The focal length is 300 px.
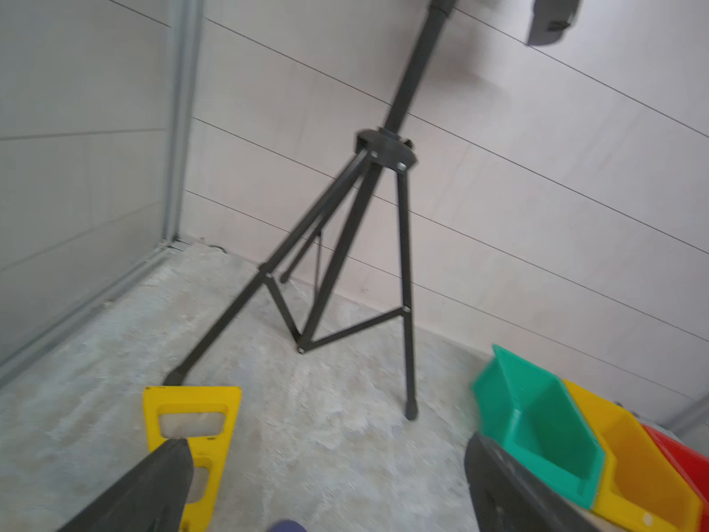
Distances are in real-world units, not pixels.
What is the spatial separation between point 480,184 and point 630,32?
9.74 inches

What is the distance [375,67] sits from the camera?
474mm

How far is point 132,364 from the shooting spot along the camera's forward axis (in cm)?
30.0

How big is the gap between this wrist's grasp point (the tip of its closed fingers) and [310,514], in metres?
0.229

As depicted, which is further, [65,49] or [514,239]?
[514,239]

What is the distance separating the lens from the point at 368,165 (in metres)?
0.300

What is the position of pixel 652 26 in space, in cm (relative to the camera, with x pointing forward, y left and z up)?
(45.4, -40.0, 30.3)

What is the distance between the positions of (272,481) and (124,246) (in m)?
0.383

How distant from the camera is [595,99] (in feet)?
1.612

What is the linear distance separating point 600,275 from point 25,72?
2.798 feet

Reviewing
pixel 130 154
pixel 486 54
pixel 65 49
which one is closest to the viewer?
pixel 65 49

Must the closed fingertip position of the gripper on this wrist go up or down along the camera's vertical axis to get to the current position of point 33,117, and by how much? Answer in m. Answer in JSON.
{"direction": "up", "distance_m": 0.184}

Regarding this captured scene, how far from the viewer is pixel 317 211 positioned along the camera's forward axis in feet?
0.984

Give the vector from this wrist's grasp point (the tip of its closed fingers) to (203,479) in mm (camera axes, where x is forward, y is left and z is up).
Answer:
(151, 125, -121)

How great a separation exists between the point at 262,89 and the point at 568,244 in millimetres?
600

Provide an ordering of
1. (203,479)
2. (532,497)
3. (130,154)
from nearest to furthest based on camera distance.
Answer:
(532,497)
(203,479)
(130,154)

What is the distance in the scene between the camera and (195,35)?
1.415ft

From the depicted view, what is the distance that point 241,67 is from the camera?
1.555 feet

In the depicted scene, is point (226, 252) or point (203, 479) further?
point (226, 252)

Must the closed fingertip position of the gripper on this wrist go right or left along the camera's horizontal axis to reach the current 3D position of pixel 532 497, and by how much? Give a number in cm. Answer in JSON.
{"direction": "right", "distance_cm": 4.7}

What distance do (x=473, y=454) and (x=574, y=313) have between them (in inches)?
27.17

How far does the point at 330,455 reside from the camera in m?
0.311

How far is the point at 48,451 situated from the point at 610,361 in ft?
3.053

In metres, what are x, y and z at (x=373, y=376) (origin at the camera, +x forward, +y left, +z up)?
(0.437, -0.026, -0.154)

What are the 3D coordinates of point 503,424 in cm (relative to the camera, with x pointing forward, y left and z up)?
(41.0, -19.9, -20.1)

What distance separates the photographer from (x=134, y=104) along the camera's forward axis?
14.41 inches

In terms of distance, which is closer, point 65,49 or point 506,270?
point 65,49
